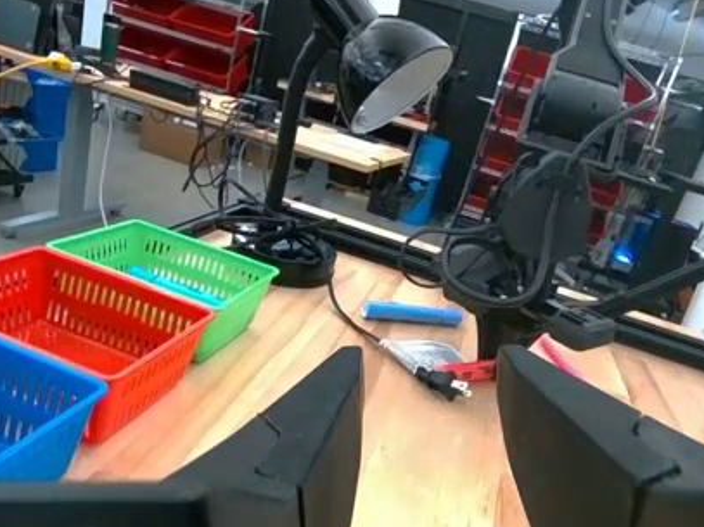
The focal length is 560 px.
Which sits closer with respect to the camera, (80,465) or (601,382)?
(80,465)

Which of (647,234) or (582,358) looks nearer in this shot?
(582,358)

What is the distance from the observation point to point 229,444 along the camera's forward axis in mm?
67

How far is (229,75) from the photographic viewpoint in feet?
15.757

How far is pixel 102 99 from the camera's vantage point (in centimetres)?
266.1

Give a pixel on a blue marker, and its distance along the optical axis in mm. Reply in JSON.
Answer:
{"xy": [414, 311], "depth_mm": 608}

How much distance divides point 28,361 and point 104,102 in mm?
2694

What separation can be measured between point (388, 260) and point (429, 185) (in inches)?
153.88

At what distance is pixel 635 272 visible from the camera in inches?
154.50

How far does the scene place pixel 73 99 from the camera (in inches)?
102.51

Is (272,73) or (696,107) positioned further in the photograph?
(272,73)

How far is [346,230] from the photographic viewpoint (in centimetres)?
83.1

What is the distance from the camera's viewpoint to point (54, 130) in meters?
3.387

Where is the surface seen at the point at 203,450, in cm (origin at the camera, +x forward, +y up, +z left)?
(35.1, -11.7, 9.2)

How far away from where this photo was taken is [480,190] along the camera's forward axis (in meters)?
4.631

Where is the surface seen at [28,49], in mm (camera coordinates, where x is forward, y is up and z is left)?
(2362, 872, 1312)

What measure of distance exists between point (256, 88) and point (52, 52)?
2806mm

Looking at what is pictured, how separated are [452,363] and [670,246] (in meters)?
3.915
